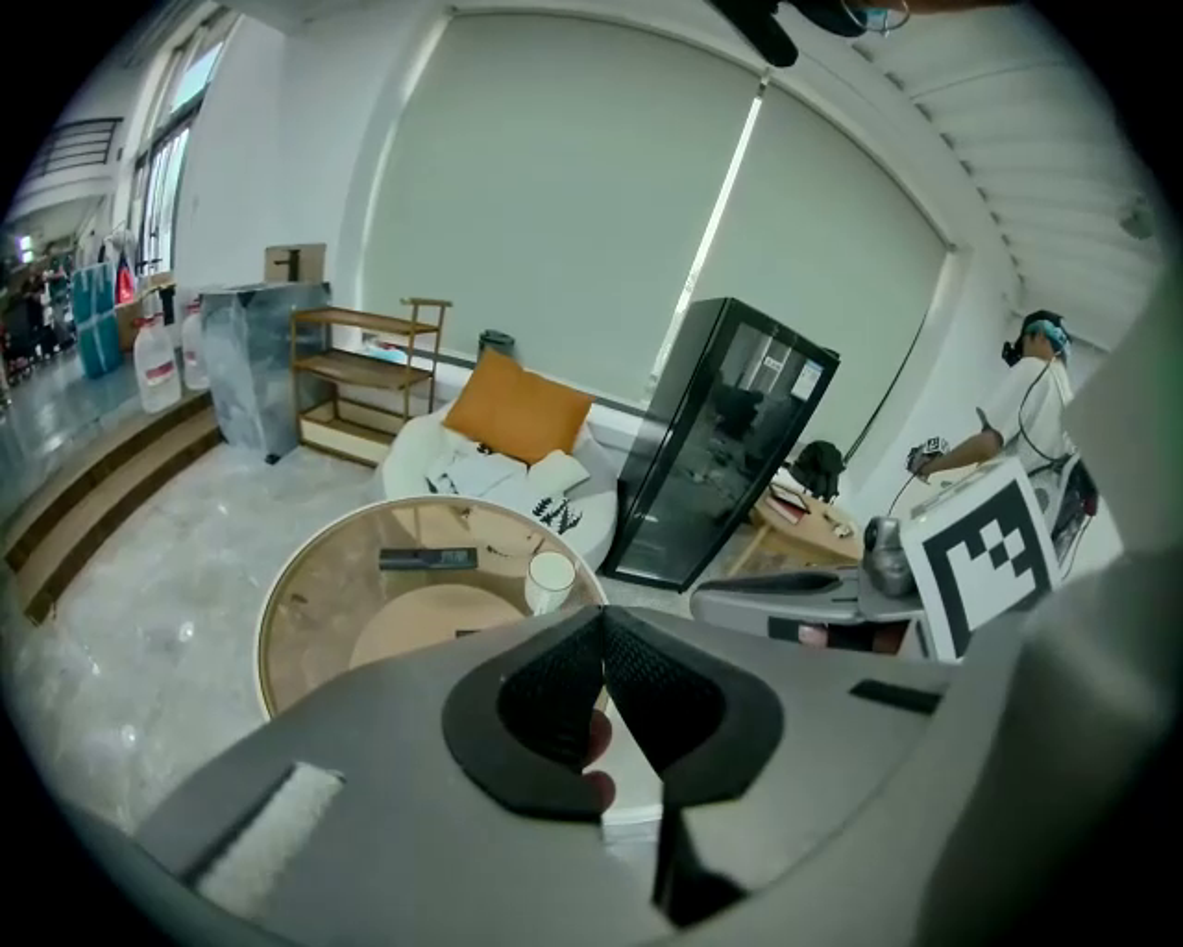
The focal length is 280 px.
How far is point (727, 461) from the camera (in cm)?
78.4
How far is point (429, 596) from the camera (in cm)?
59.8
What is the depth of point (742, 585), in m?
0.161
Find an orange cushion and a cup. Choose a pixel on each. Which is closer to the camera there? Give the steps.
Orange cushion: pixel (518, 411), depth ≈ 108.6 cm
Cup: pixel (548, 581), depth ≈ 39.5 cm
Compare the depths: 39.5 < 108.6
Closer: cup
